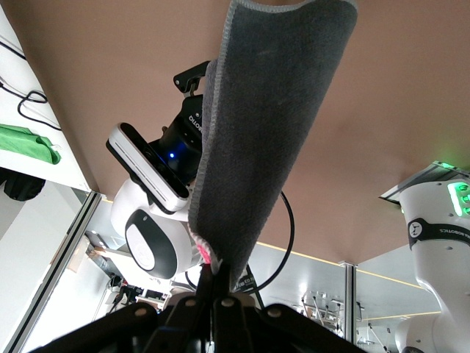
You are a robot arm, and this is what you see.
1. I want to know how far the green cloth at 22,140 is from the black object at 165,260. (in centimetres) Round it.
about 81 centimetres
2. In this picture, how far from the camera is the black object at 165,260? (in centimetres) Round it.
about 38 centimetres
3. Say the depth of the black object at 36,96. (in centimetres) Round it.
about 73 centimetres
